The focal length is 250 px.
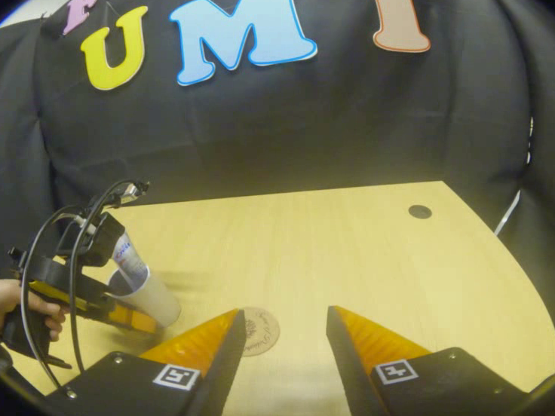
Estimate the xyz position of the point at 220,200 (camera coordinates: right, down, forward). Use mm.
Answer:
(-160, -25, 669)

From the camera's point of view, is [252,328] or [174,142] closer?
[252,328]

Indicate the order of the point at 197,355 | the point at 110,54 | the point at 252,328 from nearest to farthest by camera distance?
the point at 197,355, the point at 252,328, the point at 110,54

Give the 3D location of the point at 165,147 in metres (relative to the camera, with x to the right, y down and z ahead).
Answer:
(-0.320, -0.196, 0.619)

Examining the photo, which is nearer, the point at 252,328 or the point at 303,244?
the point at 252,328

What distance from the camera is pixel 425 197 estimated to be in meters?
0.53

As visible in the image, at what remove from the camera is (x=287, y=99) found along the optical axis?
499mm

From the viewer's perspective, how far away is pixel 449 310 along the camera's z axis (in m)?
0.26

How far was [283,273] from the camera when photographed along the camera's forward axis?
394 millimetres

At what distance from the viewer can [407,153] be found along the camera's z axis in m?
0.54

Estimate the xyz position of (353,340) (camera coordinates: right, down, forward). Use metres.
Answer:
(0.037, 0.075, 0.100)

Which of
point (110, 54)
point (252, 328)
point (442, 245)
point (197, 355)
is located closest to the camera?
point (197, 355)

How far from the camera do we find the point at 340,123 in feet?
1.70

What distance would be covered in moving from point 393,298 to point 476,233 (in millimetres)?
275

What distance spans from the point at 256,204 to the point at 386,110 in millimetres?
416

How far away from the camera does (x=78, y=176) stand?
0.68m

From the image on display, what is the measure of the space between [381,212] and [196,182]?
501mm

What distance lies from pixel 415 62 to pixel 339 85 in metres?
0.20

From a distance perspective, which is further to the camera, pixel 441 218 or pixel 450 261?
pixel 441 218

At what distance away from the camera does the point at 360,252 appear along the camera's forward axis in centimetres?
41.1

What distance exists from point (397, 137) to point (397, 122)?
0.04 m

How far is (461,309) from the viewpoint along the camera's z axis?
10.01 inches

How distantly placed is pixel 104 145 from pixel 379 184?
86.0cm
